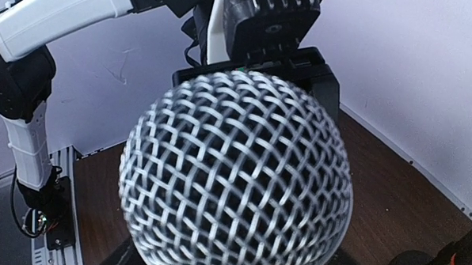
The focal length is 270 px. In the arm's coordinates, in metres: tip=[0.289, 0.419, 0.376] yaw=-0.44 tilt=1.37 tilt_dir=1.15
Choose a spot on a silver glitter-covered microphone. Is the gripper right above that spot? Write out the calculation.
Silver glitter-covered microphone: at (237, 189)
Going straight down, the gripper lands at: (226, 247)
Offset right in the image ~ 0.007 m
Offset up in the image ~ -0.009 m (as if seen from straight overhead; perspective puts the point's pixel above the landing spot)
Image right, in the arm's axes = (cos(yaw), sin(yaw)) = (cos(-0.44), sin(-0.44)) = (0.905, -0.426)
Image up, in the arm's axes = (-sin(yaw), cos(yaw)) = (0.426, 0.905)
Move = offset right * image right + offset up * image up = 0.007 * (0.905, -0.426) + (-0.009) * (0.426, 0.905) = (0.003, -0.011) m
Goal = tip + move = (0.289, 0.419) + (0.003, -0.011) = (0.292, 0.408) m
Length of the move = sqrt(0.003**2 + (-0.011)**2) = 0.011 m
Lined up (within 0.02 m)? 0.011 < 0.02, so yes
